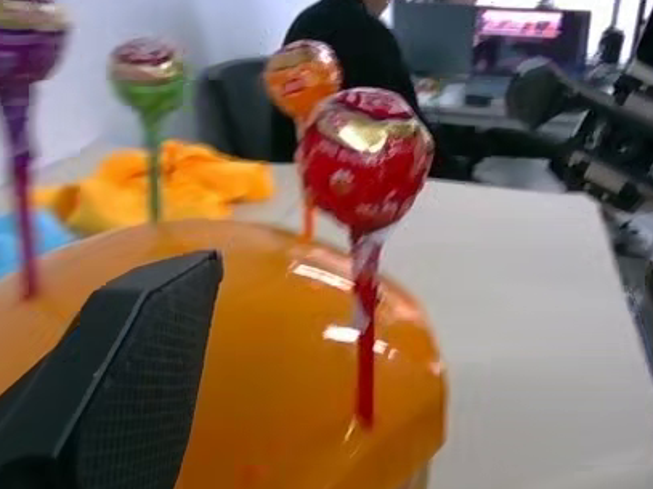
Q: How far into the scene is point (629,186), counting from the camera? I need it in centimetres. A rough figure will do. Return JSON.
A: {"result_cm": 30}
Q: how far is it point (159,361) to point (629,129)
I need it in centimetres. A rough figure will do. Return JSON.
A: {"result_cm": 28}
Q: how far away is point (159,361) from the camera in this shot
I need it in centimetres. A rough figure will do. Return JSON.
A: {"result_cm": 8}
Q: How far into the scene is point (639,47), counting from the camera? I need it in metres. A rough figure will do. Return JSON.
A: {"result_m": 0.29}
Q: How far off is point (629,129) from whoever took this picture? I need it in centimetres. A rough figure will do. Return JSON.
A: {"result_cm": 30}
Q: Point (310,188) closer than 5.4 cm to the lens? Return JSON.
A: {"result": false}
